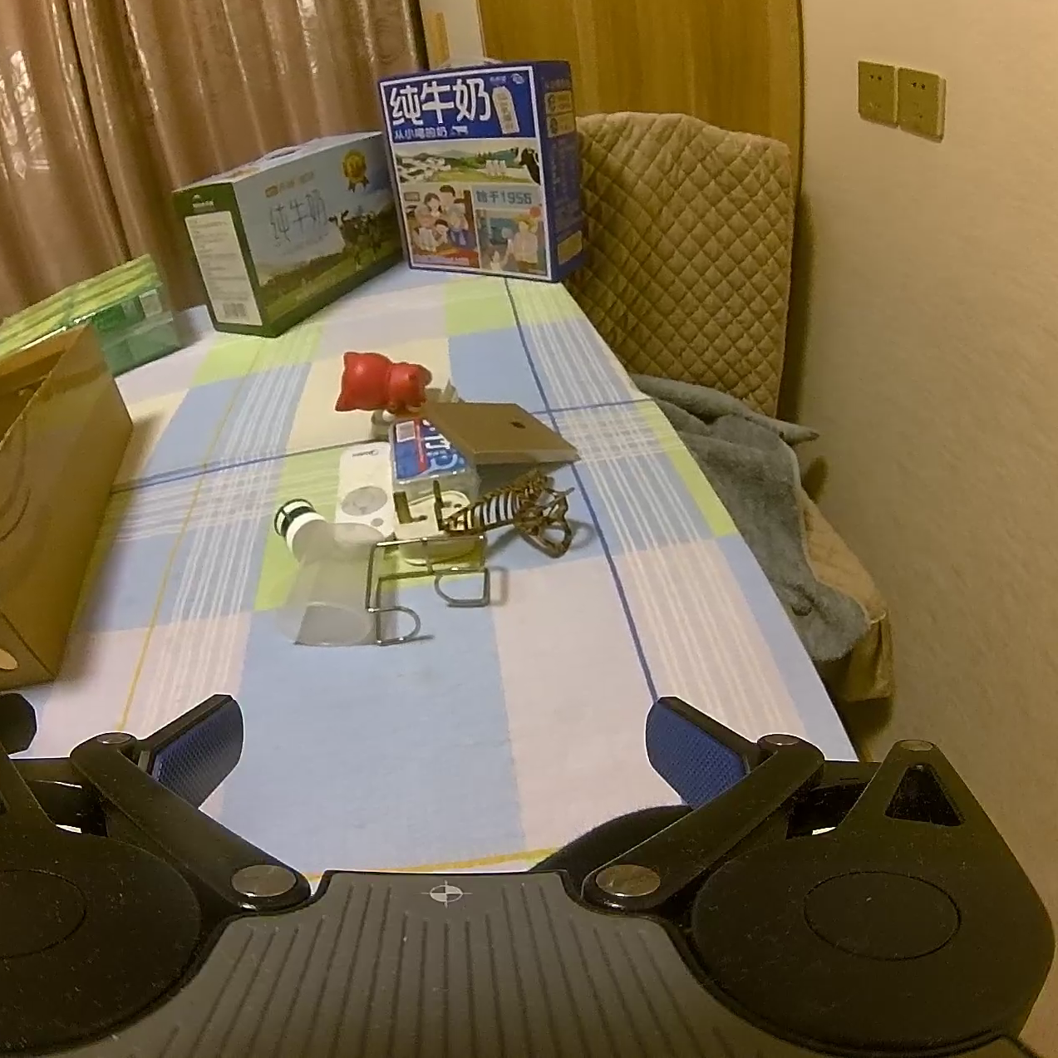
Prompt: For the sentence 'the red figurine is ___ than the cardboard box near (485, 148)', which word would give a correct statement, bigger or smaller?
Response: smaller

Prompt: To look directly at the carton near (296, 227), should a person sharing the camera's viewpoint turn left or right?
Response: left

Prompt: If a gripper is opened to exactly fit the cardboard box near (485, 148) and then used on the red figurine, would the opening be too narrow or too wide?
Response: too wide

